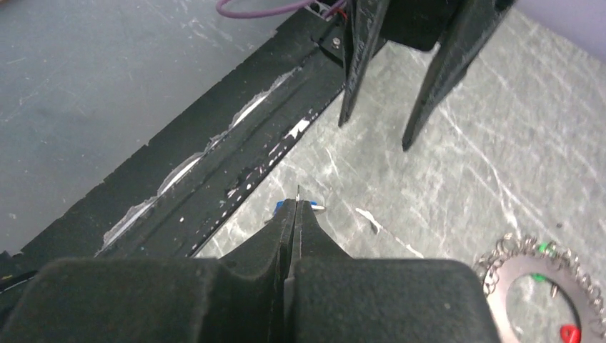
Query: Quick one: the spot at pixel [46, 231] or the spot at pixel [576, 312], which is farther out from the camera?
Result: The spot at pixel [576, 312]
Query: Quick one: the spot at pixel [507, 65] or the spot at pixel [326, 115], which is farther out from the camera?
Result: The spot at pixel [507, 65]
Query: how far away is the spot at pixel [38, 167] from the camera in this shot
A rough figure will do.
Result: 301 millimeters
Query: what is distance between the spot at pixel [507, 65] and the spot at pixel [38, 167]
A rough figure will do.
Result: 632 millimeters
Query: Estimate, in the real 3D scene, the distance from the spot at pixel [6, 206] to the spot at pixel [326, 115]. A rough figure will do.
Result: 335 millimeters
Query: How far is the spot at pixel [281, 114] from me, looking through this camera? A rough figure will do.
Result: 376 millimeters
Query: How far does the spot at pixel [6, 206] lie from the point of view of this shot? A rough figure will do.
Result: 283 millimeters
